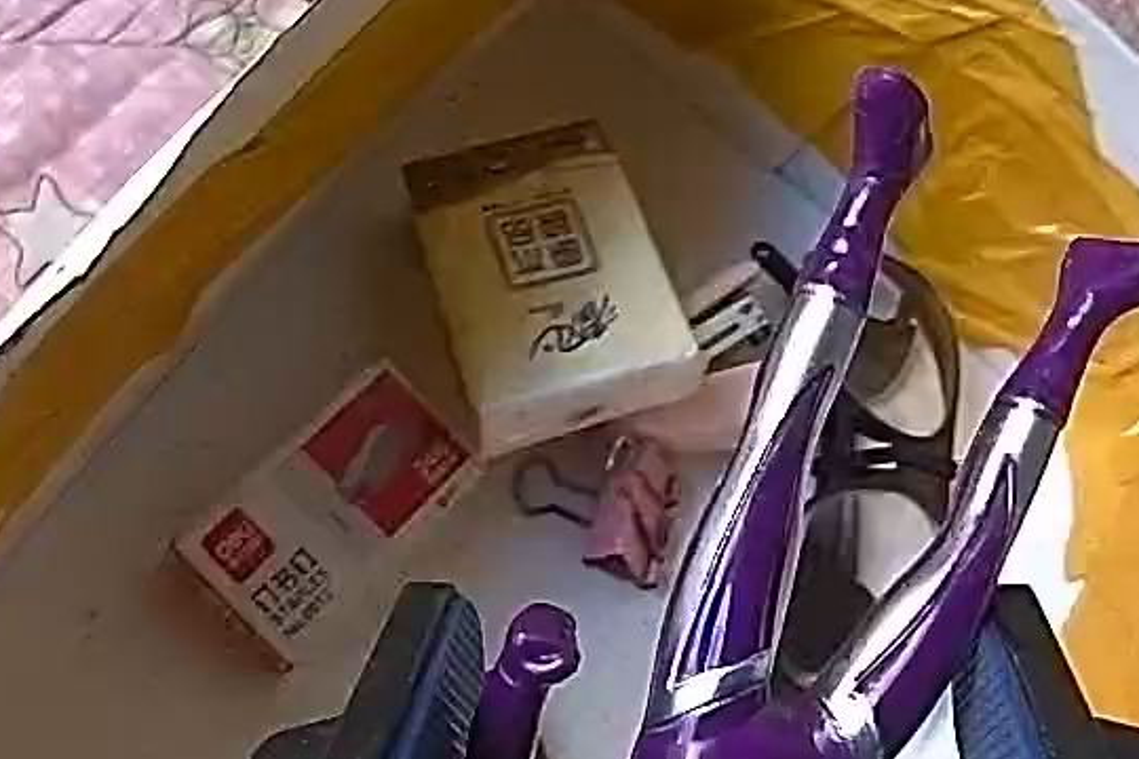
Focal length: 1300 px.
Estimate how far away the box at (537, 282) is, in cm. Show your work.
Physical size ≈ 5.2 cm
Edges: (443, 312), (655, 246)
Size in pixels = √((655 − 443)² + (312 − 246)²) = 222 px
Distance from the camera = focal length × physical size ÷ size in pixels = 1300 × 5.2 ÷ 222 = 30.5 cm
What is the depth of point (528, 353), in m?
0.289
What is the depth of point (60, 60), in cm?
30.2
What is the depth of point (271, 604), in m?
0.260
